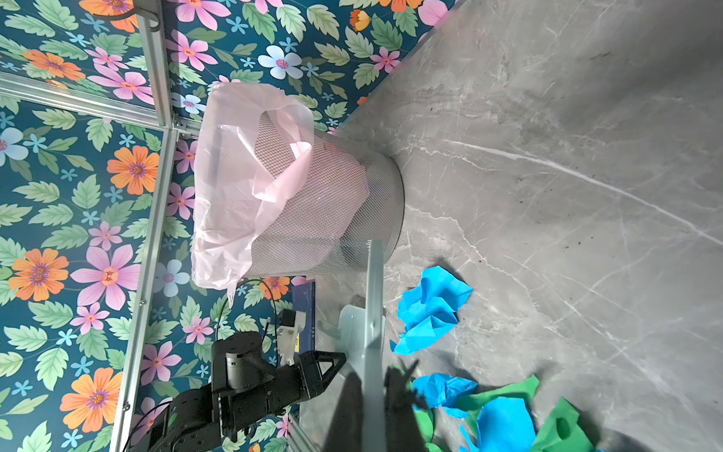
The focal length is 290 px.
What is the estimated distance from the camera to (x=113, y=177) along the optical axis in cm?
73.8

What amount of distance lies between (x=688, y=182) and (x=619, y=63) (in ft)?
0.35

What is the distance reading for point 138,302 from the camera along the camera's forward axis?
703 mm

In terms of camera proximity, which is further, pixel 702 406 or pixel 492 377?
pixel 492 377

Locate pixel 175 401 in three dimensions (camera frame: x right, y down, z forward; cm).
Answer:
(-26.8, 23.8, 42.7)

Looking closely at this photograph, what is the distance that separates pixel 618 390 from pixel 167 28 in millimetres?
753

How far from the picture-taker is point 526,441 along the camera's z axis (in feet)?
0.88

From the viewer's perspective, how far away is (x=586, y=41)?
257mm

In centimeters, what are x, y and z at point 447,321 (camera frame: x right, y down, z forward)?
(10.8, 11.0, 35.8)

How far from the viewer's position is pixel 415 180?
450mm

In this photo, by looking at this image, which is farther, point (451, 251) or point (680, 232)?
point (451, 251)

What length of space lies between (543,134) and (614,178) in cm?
7.7

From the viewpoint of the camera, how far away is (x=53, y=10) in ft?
1.56

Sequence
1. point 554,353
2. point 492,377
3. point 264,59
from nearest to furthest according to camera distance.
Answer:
point 554,353 → point 492,377 → point 264,59

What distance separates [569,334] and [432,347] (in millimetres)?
175

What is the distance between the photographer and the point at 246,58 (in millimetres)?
574

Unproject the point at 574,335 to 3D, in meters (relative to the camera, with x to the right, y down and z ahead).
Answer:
(0.182, 0.087, 0.245)

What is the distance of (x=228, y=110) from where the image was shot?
317 mm

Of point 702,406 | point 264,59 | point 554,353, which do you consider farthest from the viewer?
point 264,59

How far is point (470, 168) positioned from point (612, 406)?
248 millimetres

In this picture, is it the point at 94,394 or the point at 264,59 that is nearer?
the point at 264,59

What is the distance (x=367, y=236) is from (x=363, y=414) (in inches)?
15.53

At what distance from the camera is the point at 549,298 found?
0.870 feet
